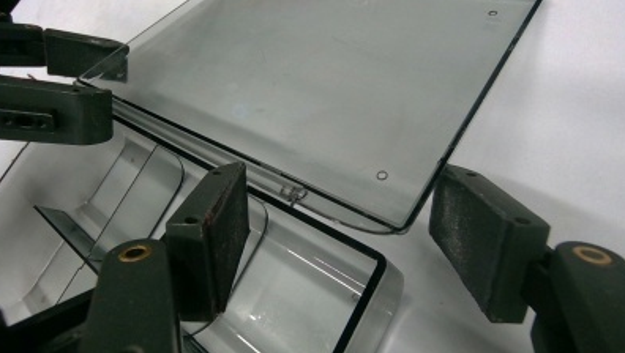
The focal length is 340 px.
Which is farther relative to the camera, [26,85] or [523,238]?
[26,85]

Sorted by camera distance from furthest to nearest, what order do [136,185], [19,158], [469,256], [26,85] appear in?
[19,158] > [136,185] > [26,85] > [469,256]

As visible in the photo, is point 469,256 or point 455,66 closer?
point 469,256

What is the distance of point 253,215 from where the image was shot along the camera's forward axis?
0.489 feet

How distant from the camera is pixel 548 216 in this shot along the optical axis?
0.109m

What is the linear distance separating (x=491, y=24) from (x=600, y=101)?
2.01 inches

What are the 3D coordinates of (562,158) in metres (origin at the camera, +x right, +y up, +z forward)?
(0.083, 0.006, 0.113)

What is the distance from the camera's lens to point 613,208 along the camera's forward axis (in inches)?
4.06

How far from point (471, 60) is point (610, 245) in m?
0.080

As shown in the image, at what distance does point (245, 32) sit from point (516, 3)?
0.450 feet

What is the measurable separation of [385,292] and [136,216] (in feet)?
0.467

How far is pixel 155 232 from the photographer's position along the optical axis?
0.169 m

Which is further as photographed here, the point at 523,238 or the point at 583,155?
the point at 583,155

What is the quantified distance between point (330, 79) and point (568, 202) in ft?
0.346

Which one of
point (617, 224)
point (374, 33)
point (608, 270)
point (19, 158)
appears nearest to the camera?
point (608, 270)

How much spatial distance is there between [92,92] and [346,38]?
0.373ft

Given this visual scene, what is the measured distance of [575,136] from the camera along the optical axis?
4.48 inches

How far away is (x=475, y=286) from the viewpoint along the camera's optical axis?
0.242 ft

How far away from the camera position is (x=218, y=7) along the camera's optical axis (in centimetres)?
22.0

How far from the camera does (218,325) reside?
13.8cm

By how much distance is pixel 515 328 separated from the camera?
0.102 m

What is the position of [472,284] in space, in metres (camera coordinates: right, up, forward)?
(0.035, -0.024, 0.075)

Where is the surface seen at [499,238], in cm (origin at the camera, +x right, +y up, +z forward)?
(3.5, -1.2, 6.4)
